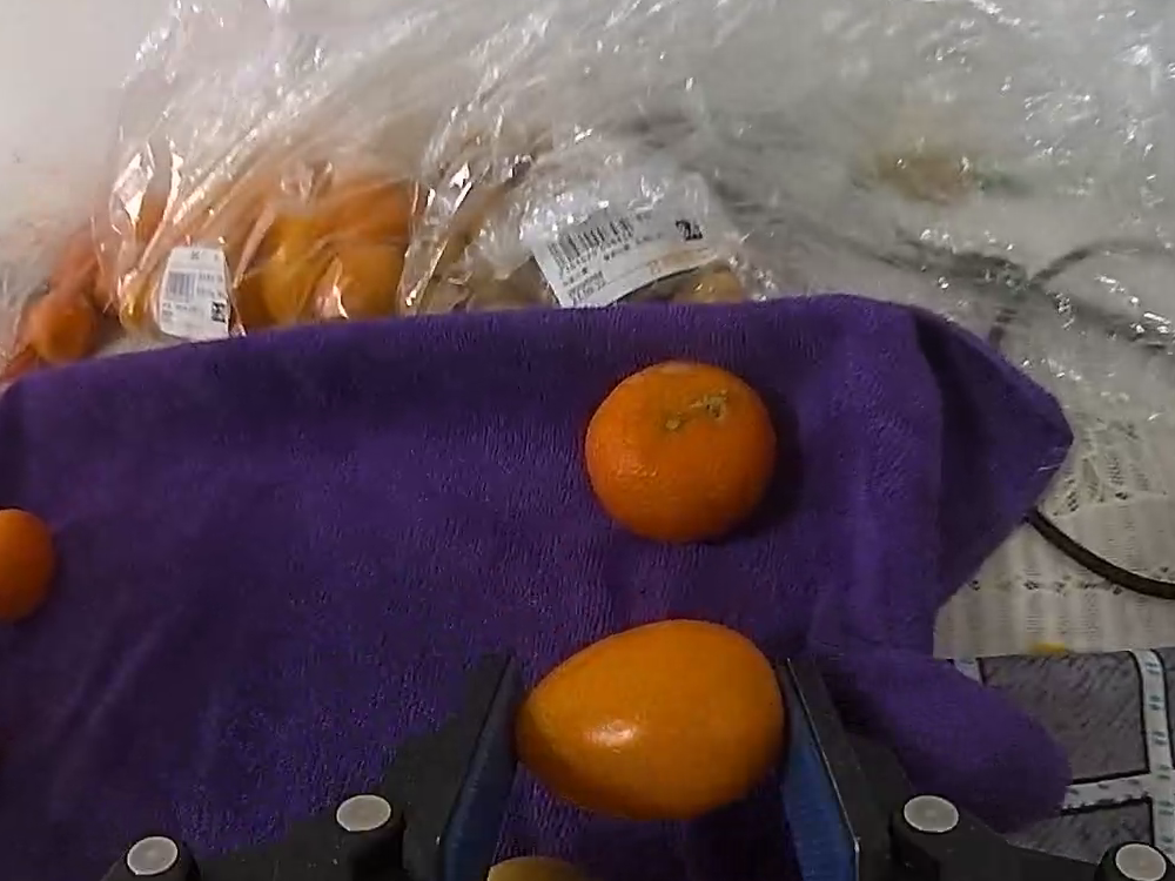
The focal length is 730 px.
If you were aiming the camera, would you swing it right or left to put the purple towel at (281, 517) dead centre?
left
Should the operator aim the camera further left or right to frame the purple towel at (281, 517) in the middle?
left
